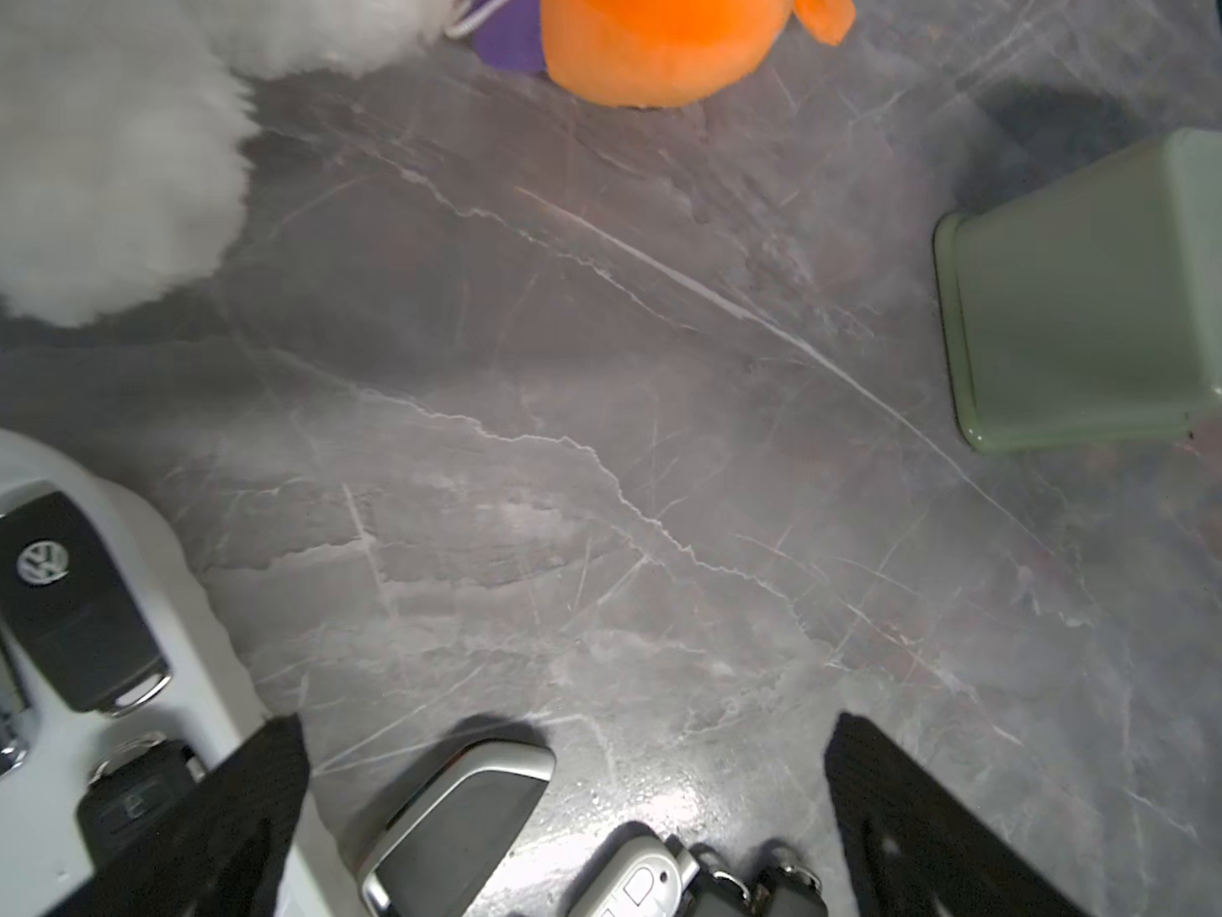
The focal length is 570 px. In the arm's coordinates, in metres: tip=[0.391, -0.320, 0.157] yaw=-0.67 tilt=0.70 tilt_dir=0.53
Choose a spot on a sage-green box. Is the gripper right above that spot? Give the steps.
Sage-green box: pixel (1162, 293)
Where the gripper would land: (476, 622)
Offset right in the image ≈ 0.269 m
Offset up in the image ≈ 0.125 m
Image right, in the arm's axes = (cos(yaw), sin(yaw)) = (cos(-0.67), sin(-0.67)) = (0.784, -0.621)
Image up, in the arm's axes = (-sin(yaw), cos(yaw)) = (0.621, 0.784)
Move = offset right × image right + offset up × image up = 0.269 × (0.784, -0.621) + 0.125 × (0.621, 0.784) = (0.289, -0.069) m
Target = tip + move = (0.391, -0.320) + (0.289, -0.069) = (0.680, -0.389) m
Distance to move = √(0.289² + (-0.069)²) = 0.297 m
Lined up (within 0.02 m)? 0.297 ≥ 0.02, so no
